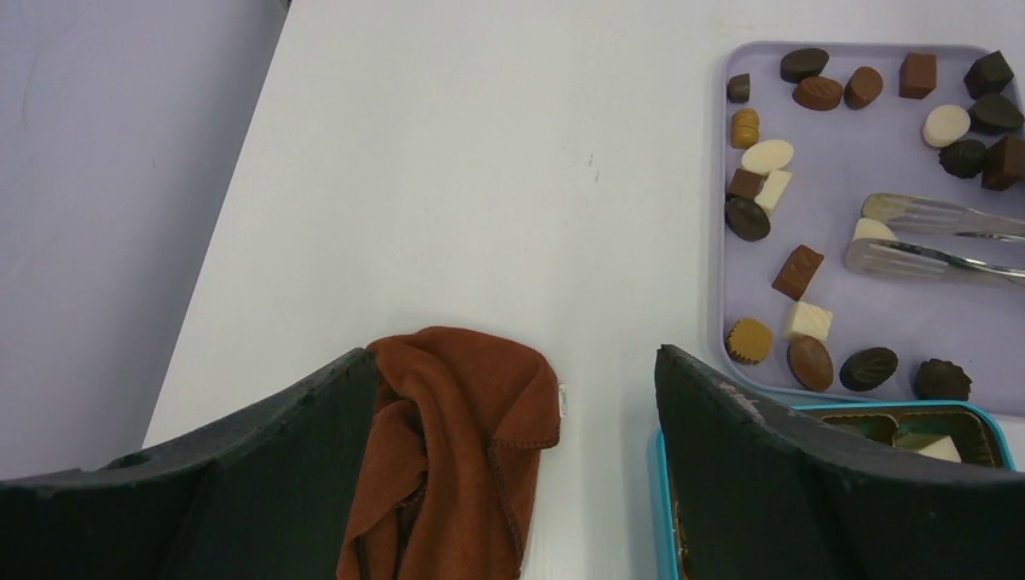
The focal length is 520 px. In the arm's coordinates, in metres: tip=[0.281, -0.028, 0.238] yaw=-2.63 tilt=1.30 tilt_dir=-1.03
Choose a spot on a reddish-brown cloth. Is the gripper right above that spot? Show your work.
Reddish-brown cloth: pixel (464, 428)
Where the gripper would land: (557, 453)
Offset right in the picture ≈ -0.058 m
Offset up in the picture ≈ 0.013 m
Picture right, in the arm's axes = (cos(yaw), sin(yaw)) = (cos(-2.63), sin(-2.63)) = (-0.872, -0.490)
Picture up, in the arm's axes = (-sin(yaw), cos(yaw)) = (0.490, -0.872)
Move = offset right · picture right + offset up · picture up = -0.058 · (-0.872, -0.490) + 0.013 · (0.490, -0.872) = (0.057, 0.017) m
New position = tip + move = (0.281, -0.028) + (0.057, 0.017) = (0.338, -0.011) m
Distance to move = √(0.057² + 0.017²) = 0.059 m
Lined up (within 0.02 m)? 0.059 ≥ 0.02, so no
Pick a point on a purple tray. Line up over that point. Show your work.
Purple tray: pixel (863, 154)
Where the gripper would land: (557, 453)
Offset right in the picture ≈ 0.249 m
Offset up in the picture ≈ 0.218 m
Picture right, in the arm's axes = (cos(yaw), sin(yaw)) = (cos(-2.63), sin(-2.63)) = (-0.872, -0.490)
Picture up, in the arm's axes = (-sin(yaw), cos(yaw)) = (0.490, -0.872)
Move = offset right · picture right + offset up · picture up = 0.249 · (-0.872, -0.490) + 0.218 · (0.490, -0.872) = (-0.110, -0.312) m
New position = tip + move = (0.281, -0.028) + (-0.110, -0.312) = (0.171, -0.340) m
Distance to move = √((-0.110)² + (-0.312)²) = 0.331 m
Lined up to begin with (within 0.02 m)? 0.331 ≥ 0.02, so no
